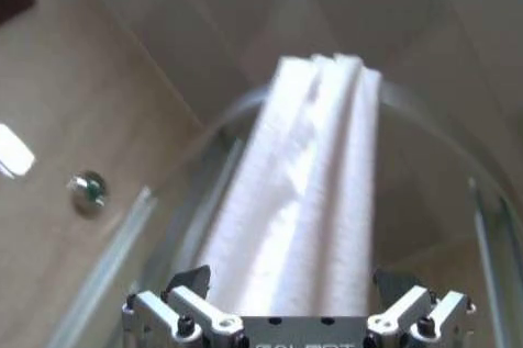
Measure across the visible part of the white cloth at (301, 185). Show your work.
Physical size ~ 19.9 cm
Edges: (232, 182), (373, 189)
Size in the image = sqrt((373 - 232)**2 + (189 - 182)**2) = 141 px
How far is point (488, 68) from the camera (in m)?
1.010
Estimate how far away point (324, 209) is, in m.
0.420
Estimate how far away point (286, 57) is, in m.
1.161
